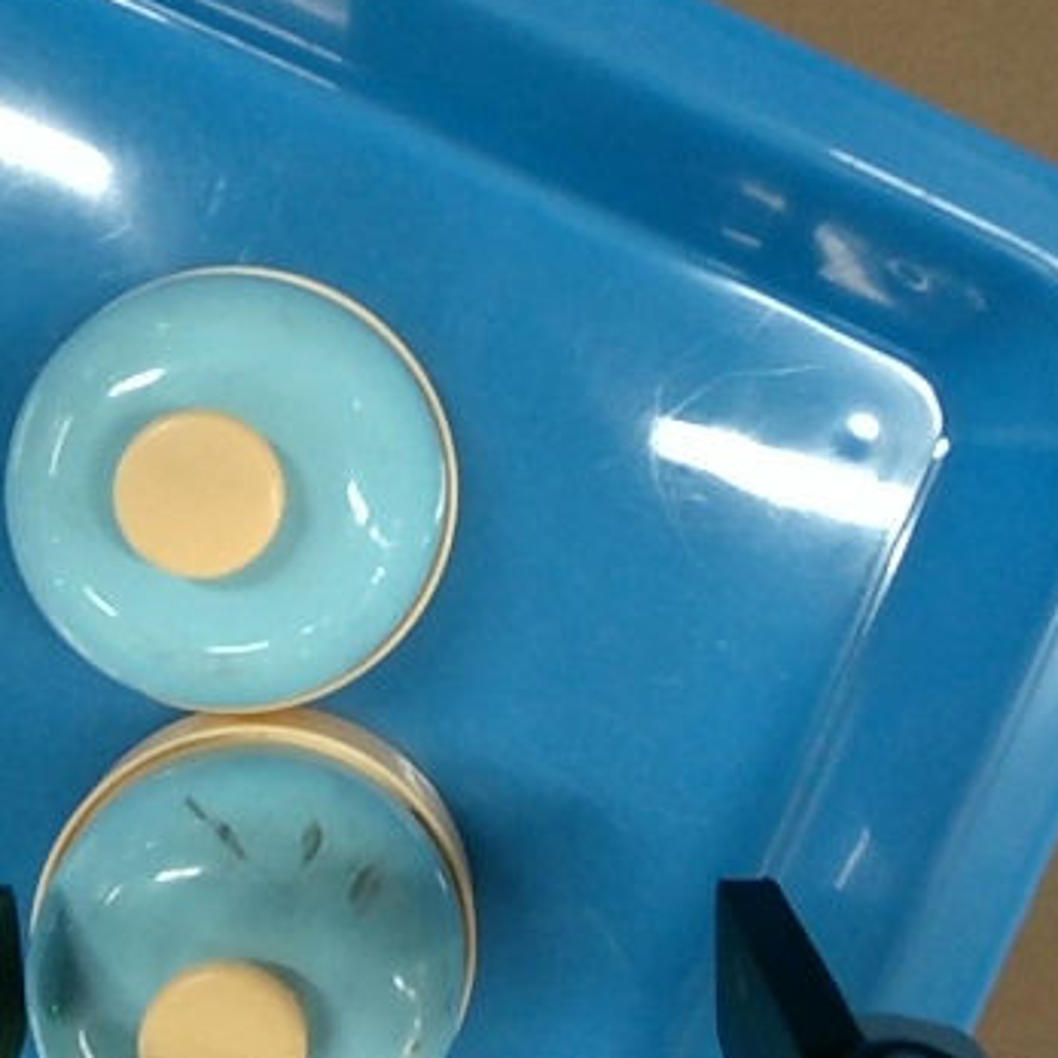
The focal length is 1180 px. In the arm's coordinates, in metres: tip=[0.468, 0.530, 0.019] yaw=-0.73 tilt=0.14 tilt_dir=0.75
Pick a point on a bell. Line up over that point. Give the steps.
Bell: pixel (254, 958)
Going straight down, the gripper lands at: (369, 903)
Offset right in the image ≈ -0.013 m
Offset up in the image ≈ 0.002 m
Image right, in the arm's axes = (cos(yaw), sin(yaw)) = (cos(-0.73), sin(-0.73)) = (0.745, -0.667)
Image up, in the arm's axes = (-sin(yaw), cos(yaw)) = (0.667, 0.745)
Move = offset right * image right + offset up * image up = -0.013 * (0.745, -0.667) + 0.002 * (0.667, 0.745) = (-0.008, 0.010) m
New position = tip + move = (0.468, 0.530) + (-0.008, 0.010) = (0.460, 0.540) m
Length of the move = sqrt((-0.008)^2 + 0.010^2) = 0.013 m
Lined up before the move (within 0.02 m)? 0.013 < 0.02, so yes
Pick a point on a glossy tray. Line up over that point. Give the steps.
Glossy tray: pixel (989, 532)
Going straight down, the gripper lands at: (369, 903)
Offset right in the image ≈ 0.090 m
Offset up in the image ≈ 0.050 m
Image right, in the arm's axes = (cos(yaw), sin(yaw)) = (cos(-0.73), sin(-0.73)) = (0.745, -0.667)
Image up, in the arm's axes = (-sin(yaw), cos(yaw)) = (0.667, 0.745)
Move = offset right * image right + offset up * image up = 0.090 * (0.745, -0.667) + 0.050 * (0.667, 0.745) = (0.100, -0.023) m
New position = tip + move = (0.468, 0.530) + (0.100, -0.023) = (0.568, 0.507) m
Length of the move = sqrt(0.100^2 + (-0.023)^2) = 0.103 m
Lined up before the move (within 0.02 m)? 0.103 >= 0.02, so no
